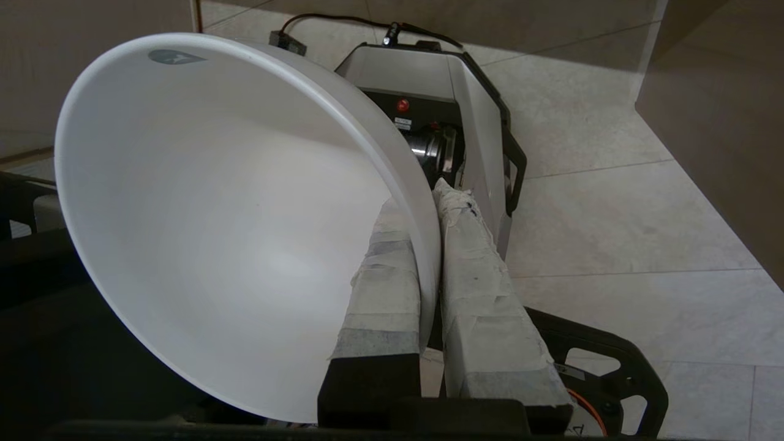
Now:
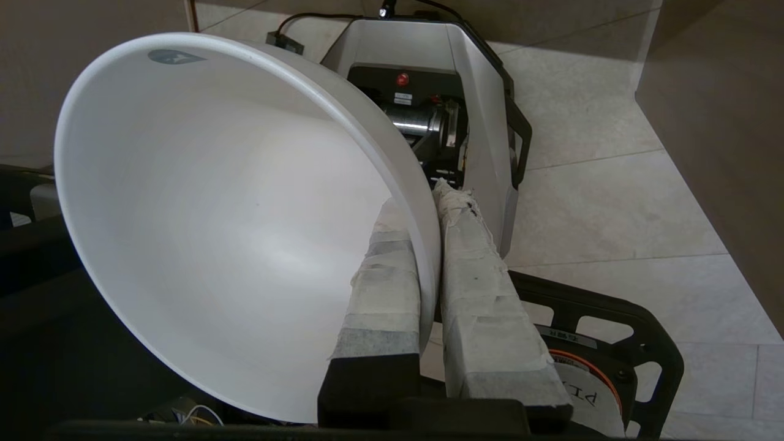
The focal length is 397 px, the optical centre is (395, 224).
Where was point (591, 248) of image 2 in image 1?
[587, 260]
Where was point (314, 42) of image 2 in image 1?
[317, 43]
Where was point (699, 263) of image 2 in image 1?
[696, 278]
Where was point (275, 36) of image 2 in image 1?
[279, 35]
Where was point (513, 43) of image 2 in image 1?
[515, 50]
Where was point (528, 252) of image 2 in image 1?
[524, 262]
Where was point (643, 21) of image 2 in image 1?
[644, 33]
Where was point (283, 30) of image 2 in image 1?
[286, 30]
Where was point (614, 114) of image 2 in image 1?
[614, 124]
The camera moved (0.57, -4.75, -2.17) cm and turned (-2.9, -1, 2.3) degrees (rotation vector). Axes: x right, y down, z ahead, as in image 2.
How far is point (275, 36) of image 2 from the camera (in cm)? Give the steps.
In image 1: (279, 35)
Lens distortion: small
Without the rotation = (279, 35) rotated by (2.9, 1, -2.3) degrees = (276, 16)
Disparity in y = 16 - 36 = -20 px
Pixels from centre = 16 - 224 = -208 px
Depth = (focal length · move down - pixels from centre · move ahead) / disparity = (397 · (-4.75) - (-208) · (-2.17)) / (-20) = (-1885.75 - 451.36) / (-20) = -2337.11 / (-20) = 116.9 cm
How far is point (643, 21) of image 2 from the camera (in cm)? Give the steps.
In image 1: (644, 33)
Lens distortion: small
Without the rotation = (644, 33) rotated by (2.9, 1, -2.3) degrees = (652, -5)
Disparity in y = -5 - 21 = -26 px
Pixels from centre = -5 - 224 = -229 px
Depth = (focal length · move down - pixels from centre · move ahead) / disparity = (397 · (-4.75) - (-229) · (-2.17)) / (-26) = (-1885.75 - 496.93) / (-26) = -2382.68 / (-26) = 91.6 cm
